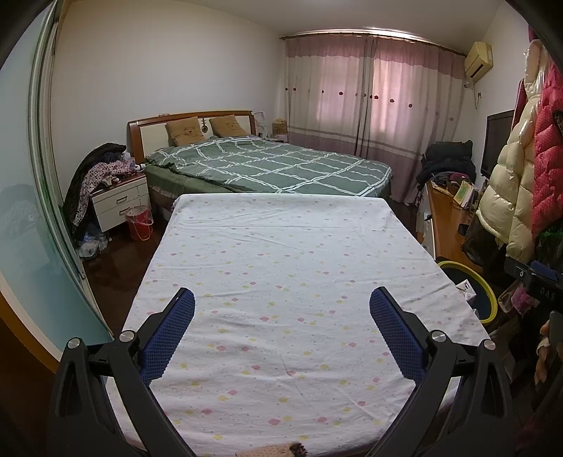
Input: the camera and the spot at [281, 158] more than 400 cm apart?
Output: no
Input: Which of these is closer to the viewer: the spot at [394, 173] or the spot at [286, 153]?
Output: the spot at [286, 153]
Input: the spot at [383, 311] or the spot at [365, 305] nearer to camera
Output: the spot at [383, 311]
Input: What distance is the spot at [152, 300] from the camera at?
Output: 28.8 cm
